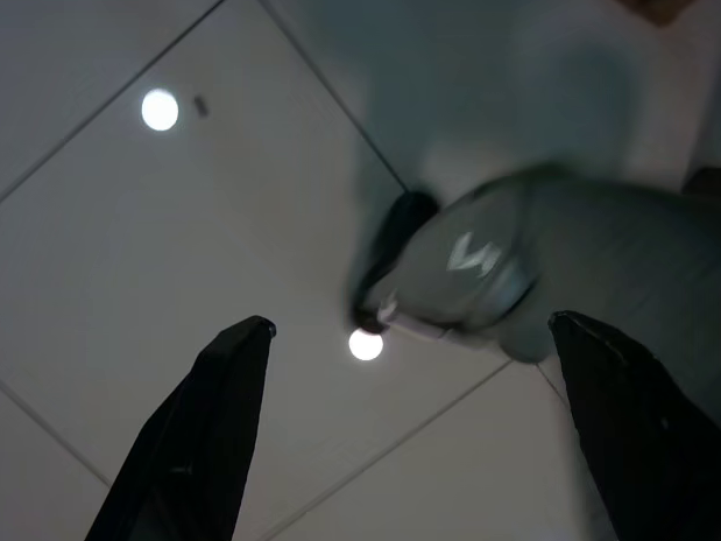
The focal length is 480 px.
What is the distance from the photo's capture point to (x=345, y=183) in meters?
0.589

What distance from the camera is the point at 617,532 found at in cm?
8.5

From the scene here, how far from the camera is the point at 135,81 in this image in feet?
1.838

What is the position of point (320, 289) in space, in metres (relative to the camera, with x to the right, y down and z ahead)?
(-0.051, 0.025, 0.612)

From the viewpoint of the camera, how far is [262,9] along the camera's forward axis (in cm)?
54.3

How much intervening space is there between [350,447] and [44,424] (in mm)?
415

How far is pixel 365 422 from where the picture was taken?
0.653 meters

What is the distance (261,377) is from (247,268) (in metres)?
0.513

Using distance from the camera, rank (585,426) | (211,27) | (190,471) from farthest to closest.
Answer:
(211,27) > (585,426) > (190,471)

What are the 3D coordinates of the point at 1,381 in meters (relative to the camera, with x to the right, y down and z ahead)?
(-0.471, 0.146, 0.626)

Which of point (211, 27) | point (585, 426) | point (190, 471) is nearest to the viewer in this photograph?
point (190, 471)

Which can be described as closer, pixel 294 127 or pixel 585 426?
pixel 585 426

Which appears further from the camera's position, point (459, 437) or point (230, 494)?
point (459, 437)

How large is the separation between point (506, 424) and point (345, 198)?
378 millimetres

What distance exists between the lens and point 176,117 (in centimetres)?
57.0

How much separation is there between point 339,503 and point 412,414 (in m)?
0.158

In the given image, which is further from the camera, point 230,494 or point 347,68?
point 347,68

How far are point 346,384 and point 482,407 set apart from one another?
0.615ft

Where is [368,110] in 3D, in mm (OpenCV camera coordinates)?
(10, -192, 569)

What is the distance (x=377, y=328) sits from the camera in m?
0.624

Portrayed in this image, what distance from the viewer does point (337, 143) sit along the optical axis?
1.904ft

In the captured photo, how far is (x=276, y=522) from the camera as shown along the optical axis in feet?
2.257

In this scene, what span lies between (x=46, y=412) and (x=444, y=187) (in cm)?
60.3
